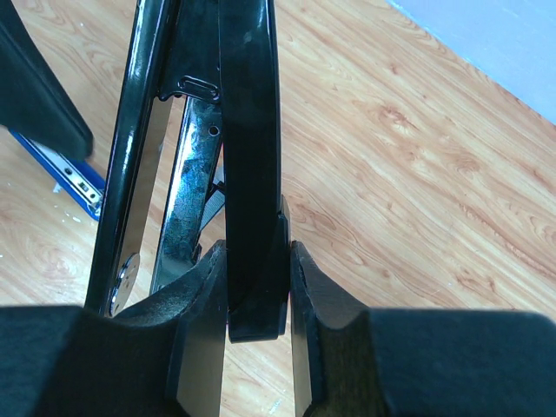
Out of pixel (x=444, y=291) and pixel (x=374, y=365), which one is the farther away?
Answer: Pixel (x=444, y=291).
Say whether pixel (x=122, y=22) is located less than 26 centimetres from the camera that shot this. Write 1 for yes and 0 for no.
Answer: 0
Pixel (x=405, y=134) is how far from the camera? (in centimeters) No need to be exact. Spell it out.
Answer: Forty-five centimetres.
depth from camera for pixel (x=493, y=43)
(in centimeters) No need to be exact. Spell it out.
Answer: Forty-five centimetres.
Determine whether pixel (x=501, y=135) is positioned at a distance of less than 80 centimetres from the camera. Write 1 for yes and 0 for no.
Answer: 1
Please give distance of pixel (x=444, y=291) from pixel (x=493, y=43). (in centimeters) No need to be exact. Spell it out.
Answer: Thirty-four centimetres.
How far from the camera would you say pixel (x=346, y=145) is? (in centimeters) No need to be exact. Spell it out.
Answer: Forty-three centimetres.
